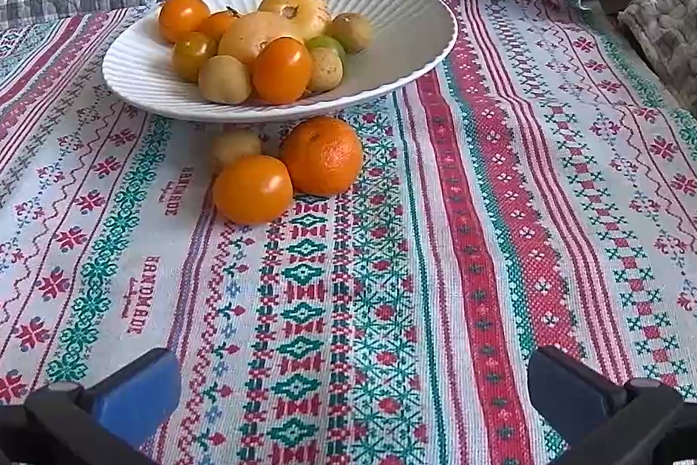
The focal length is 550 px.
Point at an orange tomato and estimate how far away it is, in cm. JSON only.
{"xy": [281, 71], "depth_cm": 27.4}
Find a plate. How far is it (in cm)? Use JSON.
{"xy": [413, 24], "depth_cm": 33.3}
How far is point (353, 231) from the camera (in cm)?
24.2
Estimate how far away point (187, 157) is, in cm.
29.2
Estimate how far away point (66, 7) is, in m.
0.450
